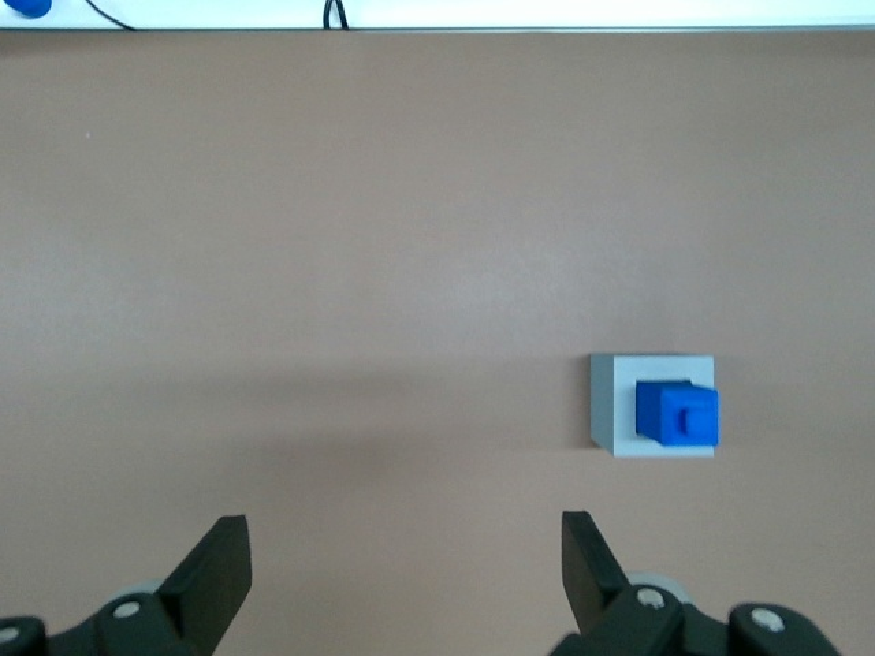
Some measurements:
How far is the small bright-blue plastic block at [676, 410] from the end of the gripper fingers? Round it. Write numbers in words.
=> thirty-three centimetres
